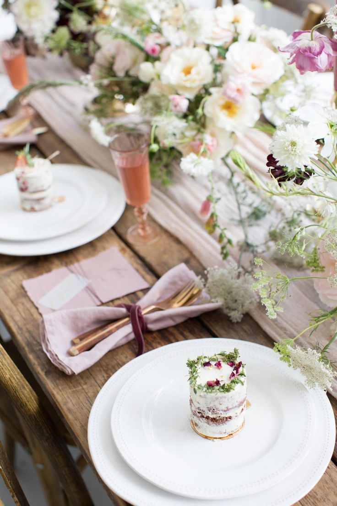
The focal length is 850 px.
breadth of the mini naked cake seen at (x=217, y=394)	2.5 in
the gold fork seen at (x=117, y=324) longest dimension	8.0 in
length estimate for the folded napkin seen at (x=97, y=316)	10.0 in
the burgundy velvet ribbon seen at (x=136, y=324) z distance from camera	45.4 in
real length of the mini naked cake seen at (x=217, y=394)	3.9 in
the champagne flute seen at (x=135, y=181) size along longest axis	7.2 in
